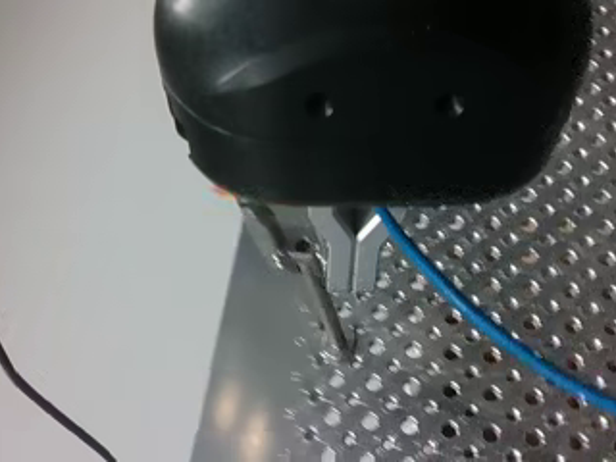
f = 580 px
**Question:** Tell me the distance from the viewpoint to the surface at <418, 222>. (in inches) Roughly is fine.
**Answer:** 14 inches

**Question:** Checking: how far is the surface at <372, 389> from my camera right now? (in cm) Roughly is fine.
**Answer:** 31 centimeters

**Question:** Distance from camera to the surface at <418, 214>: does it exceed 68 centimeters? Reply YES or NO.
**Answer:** NO

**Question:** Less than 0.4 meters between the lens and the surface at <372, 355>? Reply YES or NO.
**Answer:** YES

